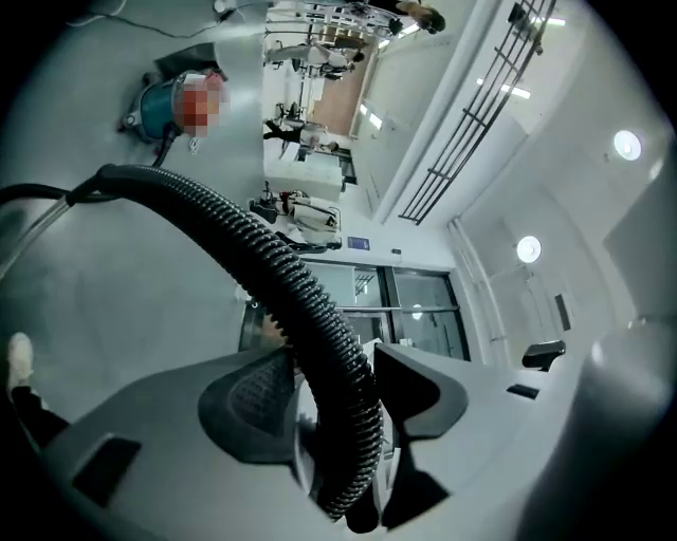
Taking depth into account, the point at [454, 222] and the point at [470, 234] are 53 centimeters apart.
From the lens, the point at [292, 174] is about 317 centimeters away.
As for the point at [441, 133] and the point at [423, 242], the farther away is the point at [423, 242].
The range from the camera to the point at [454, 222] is 374 centimeters.
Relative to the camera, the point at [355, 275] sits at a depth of 328 centimeters.
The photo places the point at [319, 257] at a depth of 307 centimeters.
